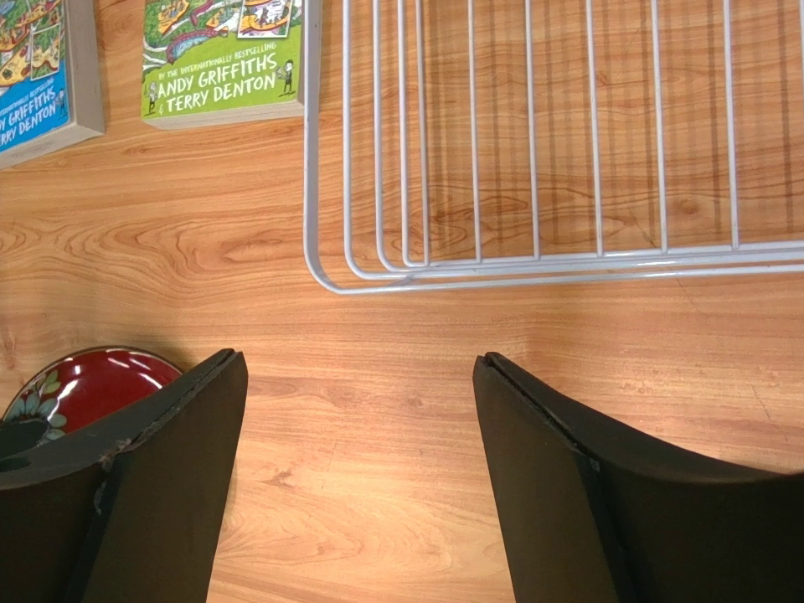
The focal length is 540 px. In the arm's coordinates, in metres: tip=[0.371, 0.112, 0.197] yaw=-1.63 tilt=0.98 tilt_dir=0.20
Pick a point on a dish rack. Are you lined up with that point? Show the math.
Dish rack: pixel (584, 264)
Going straight down, the gripper lands at: (472, 342)
Error right in the picture ≈ 0.062 m
Error up in the picture ≈ 0.040 m
Picture right, in the arm's axes = (cos(yaw), sin(yaw)) = (cos(-1.63), sin(-1.63)) = (-0.059, -0.998)
Picture up, in the arm's axes = (-sin(yaw), cos(yaw)) = (0.998, -0.059)
Move = error right × picture right + error up × picture up = 0.062 × (-0.059, -0.998) + 0.040 × (0.998, -0.059) = (0.036, -0.064) m
Goal = tip + move = (0.371, 0.112) + (0.036, -0.064) = (0.407, 0.048) m
Length of the move = √(0.036² + (-0.064)²) = 0.073 m
Lined up (within 0.02 m)? 0.073 ≥ 0.02, so no
